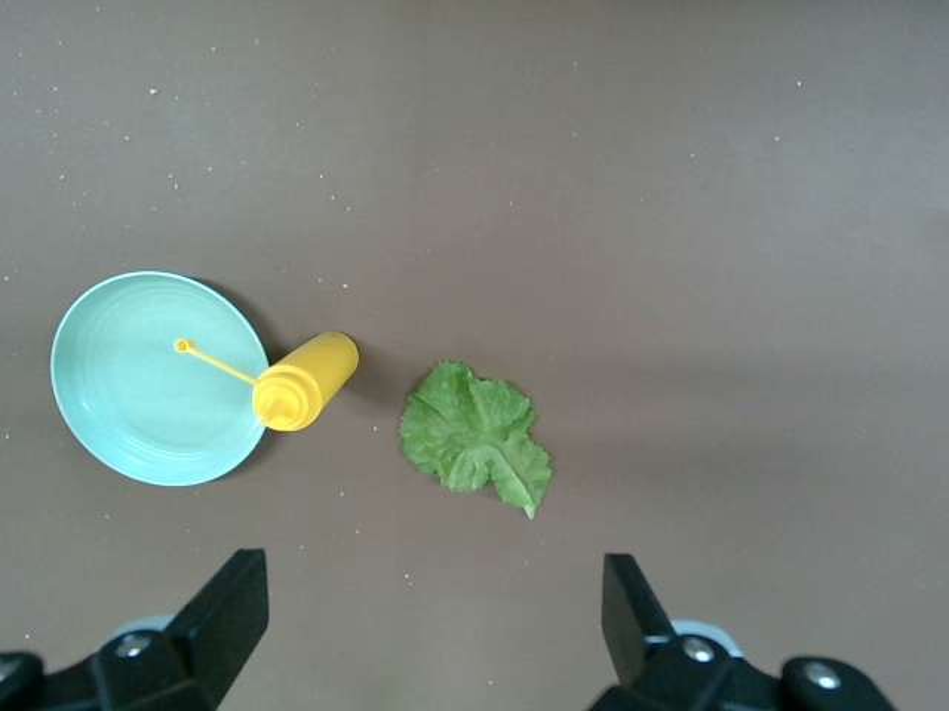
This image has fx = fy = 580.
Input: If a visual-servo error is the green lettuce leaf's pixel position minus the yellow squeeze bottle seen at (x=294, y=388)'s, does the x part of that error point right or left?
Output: right
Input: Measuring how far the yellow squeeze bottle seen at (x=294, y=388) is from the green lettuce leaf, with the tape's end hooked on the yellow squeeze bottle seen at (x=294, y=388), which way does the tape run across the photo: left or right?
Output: right
